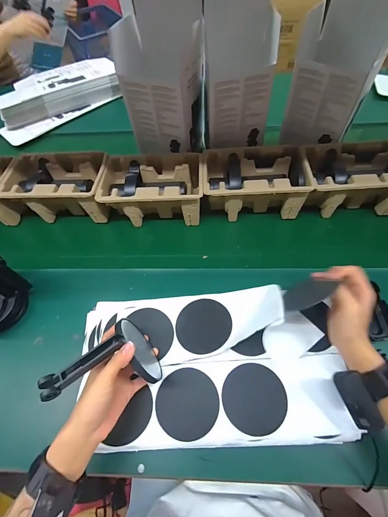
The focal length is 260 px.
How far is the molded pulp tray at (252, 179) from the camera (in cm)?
61.0
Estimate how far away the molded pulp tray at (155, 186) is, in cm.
62.0
